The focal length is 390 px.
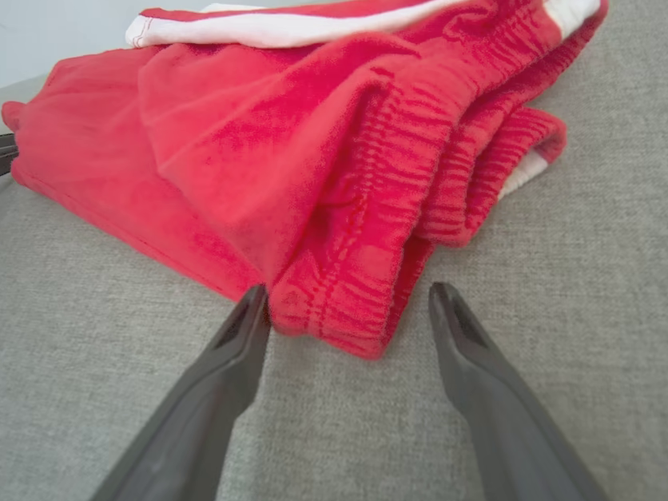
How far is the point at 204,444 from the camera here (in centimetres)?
6.6

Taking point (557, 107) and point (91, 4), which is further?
point (91, 4)

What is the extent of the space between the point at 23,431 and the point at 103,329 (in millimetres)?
39

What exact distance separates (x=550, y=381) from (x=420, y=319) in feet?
0.11

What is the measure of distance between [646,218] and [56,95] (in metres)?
0.26

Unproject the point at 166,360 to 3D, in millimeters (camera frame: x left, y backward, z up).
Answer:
(50, -121, -33)

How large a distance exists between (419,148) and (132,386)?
0.11 meters

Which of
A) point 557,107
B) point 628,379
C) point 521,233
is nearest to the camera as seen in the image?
point 628,379

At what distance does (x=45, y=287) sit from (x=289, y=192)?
127 mm

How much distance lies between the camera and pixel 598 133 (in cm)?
11.3

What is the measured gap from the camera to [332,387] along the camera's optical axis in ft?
0.33

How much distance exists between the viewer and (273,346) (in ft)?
0.36

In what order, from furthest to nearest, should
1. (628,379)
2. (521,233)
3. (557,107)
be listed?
1. (557,107)
2. (521,233)
3. (628,379)

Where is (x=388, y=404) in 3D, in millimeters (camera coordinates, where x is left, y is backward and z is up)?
(-13, -93, -37)

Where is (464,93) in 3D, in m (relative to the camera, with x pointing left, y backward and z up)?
(-0.030, -0.089, 0.036)

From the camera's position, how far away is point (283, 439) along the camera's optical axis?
0.10m

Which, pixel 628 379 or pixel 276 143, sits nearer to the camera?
pixel 628 379

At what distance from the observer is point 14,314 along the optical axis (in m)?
0.16

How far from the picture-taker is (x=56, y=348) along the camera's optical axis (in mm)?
140

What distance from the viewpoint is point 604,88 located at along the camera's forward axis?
12.2 centimetres

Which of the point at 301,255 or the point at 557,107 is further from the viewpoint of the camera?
the point at 557,107

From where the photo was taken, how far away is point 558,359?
0.280ft
